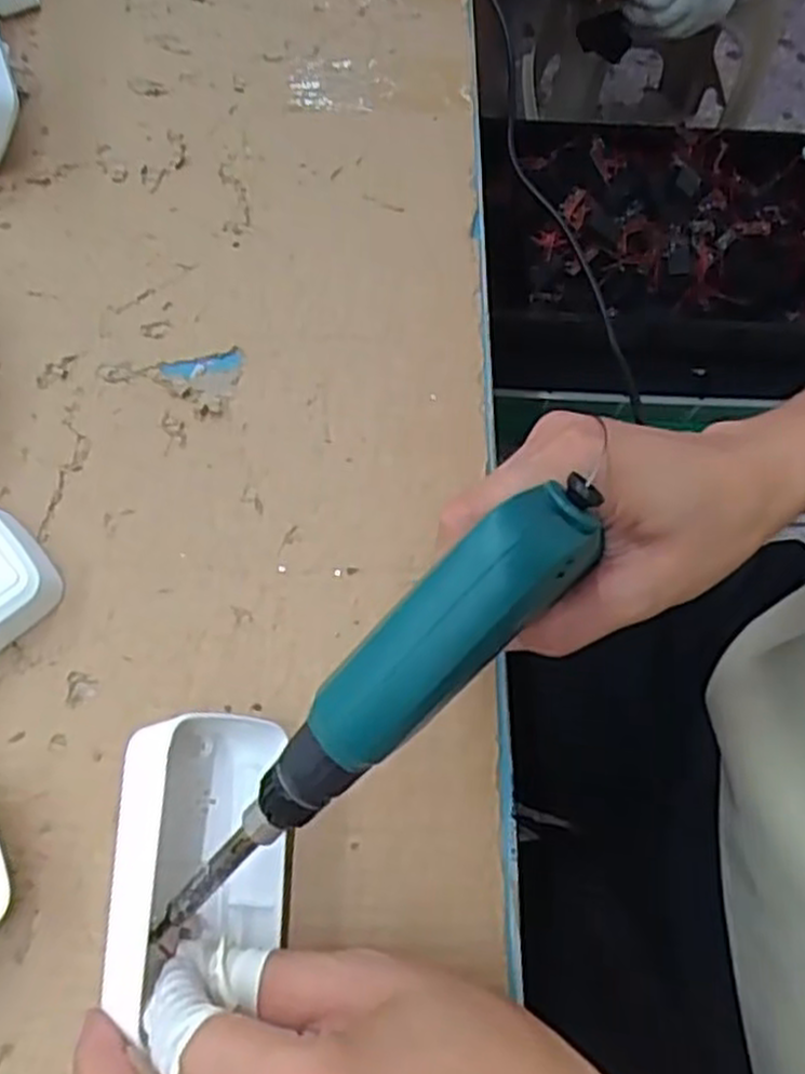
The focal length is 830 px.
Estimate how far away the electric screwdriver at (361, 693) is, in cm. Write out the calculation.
Opposite edges: (148, 936), (598, 515)
Real span across the view ≈ 17.7 cm
Span in the image = √((598 − 148)² + (936 − 515)²) = 616 px
Depth = focal length × real span / span in the image = 830 × 17.7 / 616 = 23.8 cm
